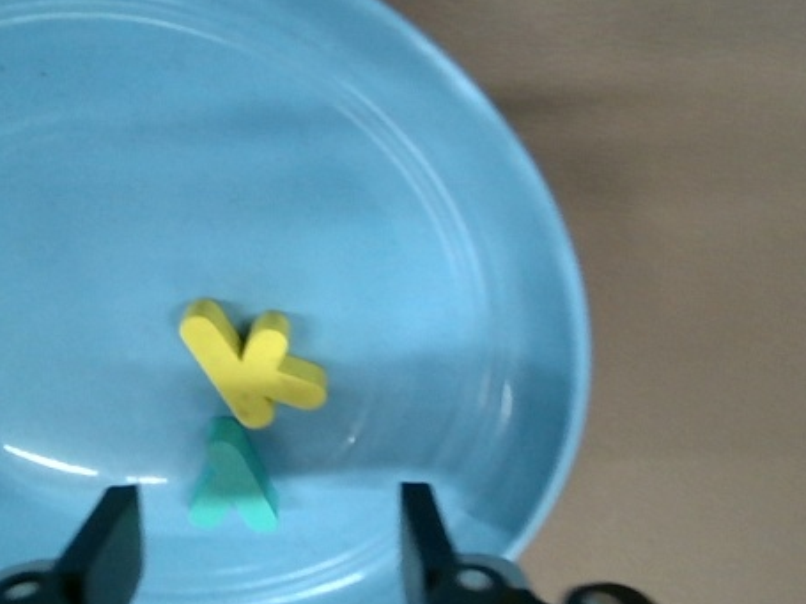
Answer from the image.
the blue plate at [9, 178] position wrt fingertips: 2.0 inches to the left, 3.1 inches up, 0.7 inches back
